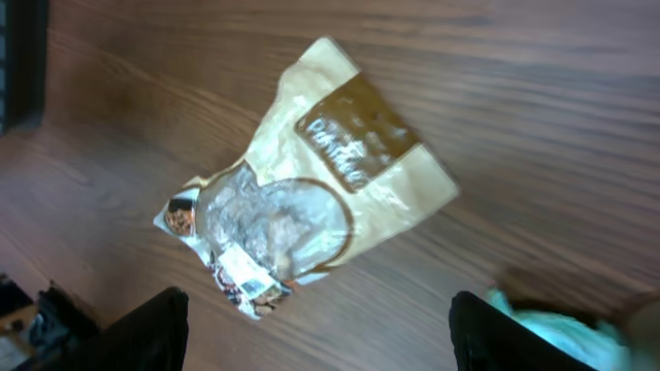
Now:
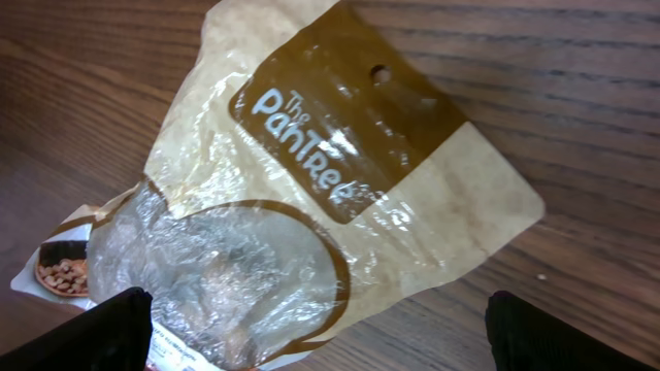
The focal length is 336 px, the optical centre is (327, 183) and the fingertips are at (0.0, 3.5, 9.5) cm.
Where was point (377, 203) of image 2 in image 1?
[372, 183]
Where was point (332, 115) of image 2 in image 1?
[350, 135]
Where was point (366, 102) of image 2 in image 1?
[368, 129]
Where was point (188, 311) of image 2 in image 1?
[259, 241]
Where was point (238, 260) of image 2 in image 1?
[291, 212]
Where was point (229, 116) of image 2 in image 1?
[294, 131]
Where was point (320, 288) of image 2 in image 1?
[336, 231]
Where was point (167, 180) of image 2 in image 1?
[257, 164]
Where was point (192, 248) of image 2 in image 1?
[266, 204]
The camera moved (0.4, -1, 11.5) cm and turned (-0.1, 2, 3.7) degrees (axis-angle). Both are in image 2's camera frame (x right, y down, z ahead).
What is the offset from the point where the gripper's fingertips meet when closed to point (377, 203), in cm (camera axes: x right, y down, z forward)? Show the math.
Same point in image 1: (372, 183)
Lens distortion: small
Without the rotation = (372, 183) rotated by (0.1, -2, -3.7) degrees = (360, 180)
Shift in y = 180 - 203 = -23 px
Pixels from centre = 180 - 183 = -3 px
Depth = (focal length × move down - pixels from centre × move ahead) / shift = (336 × (-1) - (-3) × 11.5) / (-23) = (-336 - (-34.5)) / (-23) = -301.5 / (-23) = 13.1 cm
Right of the camera = (x - centre x) × depth / focal length = (377 - 327) × 13.1 / 336 = 1.9 cm
Down from the camera = (y - centre y) × depth / focal length = (203 - 183) × 13.1 / 336 = 0.8 cm
Offset = (right, down, depth) - fingertips = (1.9, 0.8, 13.1) - (0.0, 3.5, 9.5) = (1.9, -2.7, 3.6) cm
Between the fingers? no
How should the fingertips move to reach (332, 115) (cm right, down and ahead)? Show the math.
Same point in image 1: (350, 135)
Lens distortion: small
Without the rotation = (350, 135) rotated by (0.1, -2, -3.7) degrees = (335, 133)
Shift in y = 133 - 115 = 18 px
Pixels from centre = 133 - 183 = -50 px
Depth = (focal length × move down - pixels from centre × move ahead) / shift = (336 × (-1) - (-50) × 11.5) / 18 = (-336 - (-575)) / 18 = 239 / 18 = 13.3 cm
Right of the camera = (x - centre x) × depth / focal length = (332 - 327) × 13.3 / 336 = 0.2 cm
Down from the camera = (y - centre y) × depth / focal length = (115 - 183) × 13.3 / 336 = -2.7 cm
Offset = (right, down, depth) - fingertips = (0.2, -2.7, 13.3) - (0.0, 3.5, 9.5) = (0.2, -6.2, 3.8) cm
Between the fingers? no
